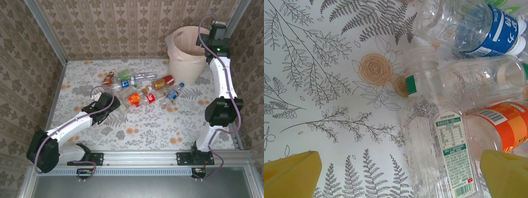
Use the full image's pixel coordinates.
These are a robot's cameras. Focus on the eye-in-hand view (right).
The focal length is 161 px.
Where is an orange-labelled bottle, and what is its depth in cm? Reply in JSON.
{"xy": [503, 128], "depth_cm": 17.1}
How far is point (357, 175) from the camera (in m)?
0.168
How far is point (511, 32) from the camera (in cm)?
19.7
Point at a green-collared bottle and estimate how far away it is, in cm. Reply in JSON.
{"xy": [445, 156], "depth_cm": 14.1}
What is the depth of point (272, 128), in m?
0.147
